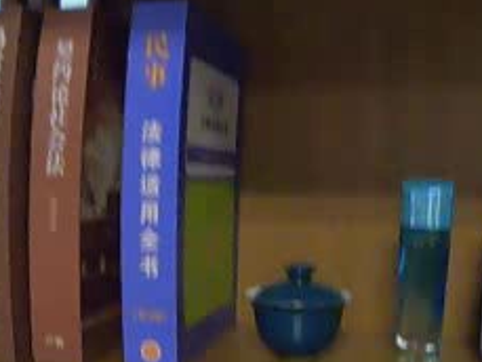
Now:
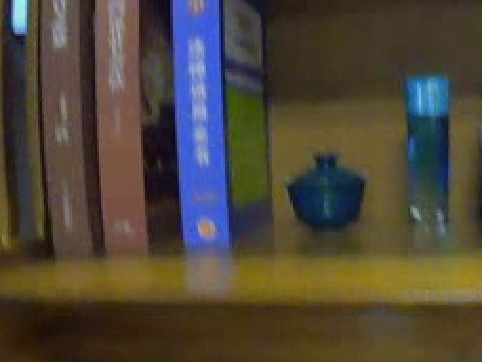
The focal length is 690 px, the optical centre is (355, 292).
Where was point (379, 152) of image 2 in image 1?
[365, 260]
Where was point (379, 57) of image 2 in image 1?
[373, 147]
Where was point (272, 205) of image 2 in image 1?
[235, 313]
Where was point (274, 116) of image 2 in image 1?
[245, 207]
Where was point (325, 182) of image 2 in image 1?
[295, 302]
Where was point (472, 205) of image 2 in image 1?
[468, 335]
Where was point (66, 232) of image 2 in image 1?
out of view
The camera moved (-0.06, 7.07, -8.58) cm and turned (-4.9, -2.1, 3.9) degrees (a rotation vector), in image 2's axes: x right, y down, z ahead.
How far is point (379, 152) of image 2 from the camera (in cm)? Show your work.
In image 1: (365, 260)
Lens distortion: too large to triangulate
Estimated depth ≈ 65.1 cm
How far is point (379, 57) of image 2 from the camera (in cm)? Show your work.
In image 1: (373, 147)
Lens distortion: too large to triangulate
Estimated depth ≈ 62.9 cm
